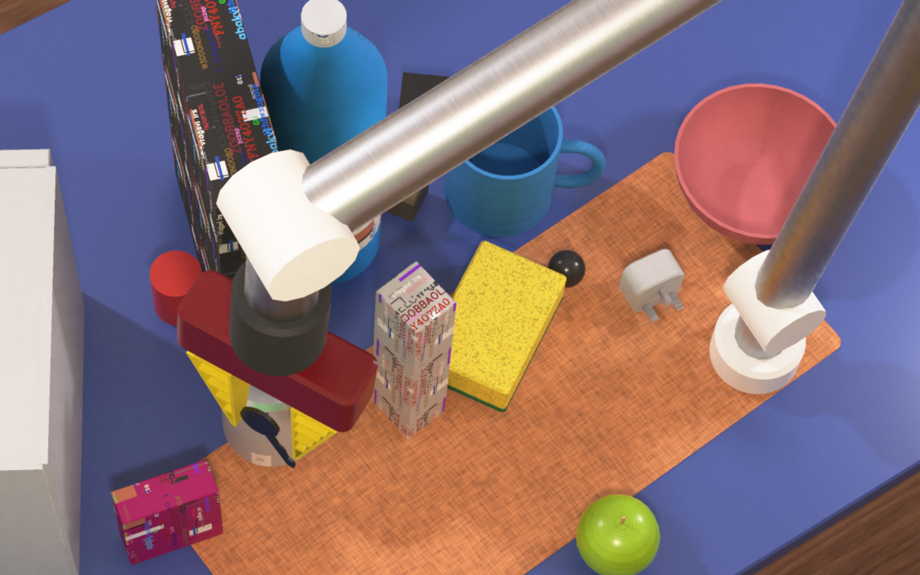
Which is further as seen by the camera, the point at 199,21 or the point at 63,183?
the point at 63,183

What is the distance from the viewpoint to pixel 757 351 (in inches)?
69.96

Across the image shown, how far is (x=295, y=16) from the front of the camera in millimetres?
1945

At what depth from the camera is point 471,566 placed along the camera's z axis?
1.74 meters

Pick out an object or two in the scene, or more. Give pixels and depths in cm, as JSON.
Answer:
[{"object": "key", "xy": [266, 428], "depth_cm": 144.0}, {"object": "cylinder", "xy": [172, 282], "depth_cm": 177.6}]

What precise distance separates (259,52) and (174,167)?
0.13 m

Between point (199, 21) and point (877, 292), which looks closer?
point (199, 21)

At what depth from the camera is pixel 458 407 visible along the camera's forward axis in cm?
179.7

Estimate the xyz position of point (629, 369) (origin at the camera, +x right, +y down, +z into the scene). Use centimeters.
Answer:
(12.9, 6.3, 181.8)

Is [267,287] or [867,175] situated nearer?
[267,287]

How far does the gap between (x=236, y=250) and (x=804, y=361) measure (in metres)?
0.48

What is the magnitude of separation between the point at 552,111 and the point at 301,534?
14.59 inches

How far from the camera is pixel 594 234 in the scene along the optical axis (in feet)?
6.13

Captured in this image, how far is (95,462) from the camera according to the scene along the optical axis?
5.785 ft

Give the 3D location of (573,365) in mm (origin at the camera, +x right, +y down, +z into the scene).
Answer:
(87, 59, 1817)

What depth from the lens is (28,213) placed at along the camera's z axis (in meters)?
1.61

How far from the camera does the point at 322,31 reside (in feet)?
5.16

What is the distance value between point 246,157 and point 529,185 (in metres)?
0.31
